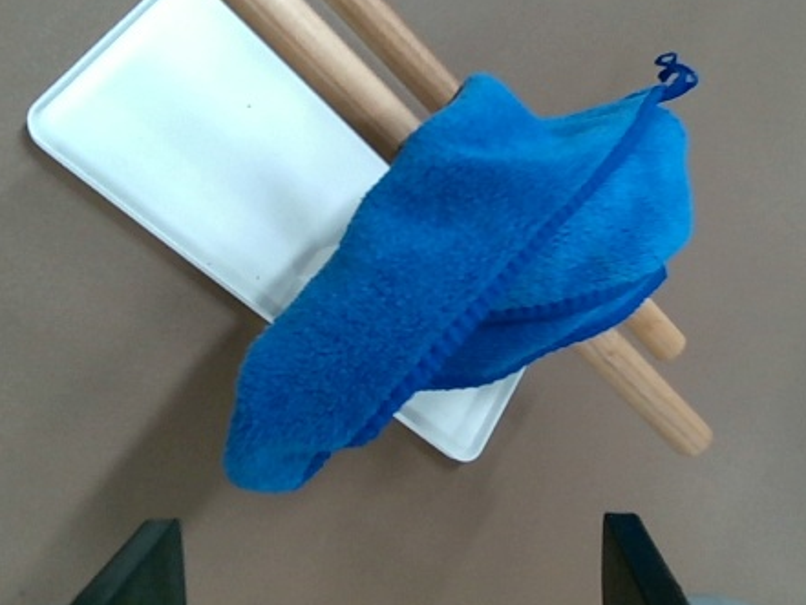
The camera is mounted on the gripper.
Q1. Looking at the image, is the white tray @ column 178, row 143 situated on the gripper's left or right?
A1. Left.

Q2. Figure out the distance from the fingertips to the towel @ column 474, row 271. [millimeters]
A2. 63 millimetres.

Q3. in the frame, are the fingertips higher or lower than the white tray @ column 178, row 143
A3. Lower.

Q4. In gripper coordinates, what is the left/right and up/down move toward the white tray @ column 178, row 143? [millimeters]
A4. 96 millimetres to the left, 99 millimetres up.

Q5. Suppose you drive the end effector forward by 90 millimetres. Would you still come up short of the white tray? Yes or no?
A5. Yes.

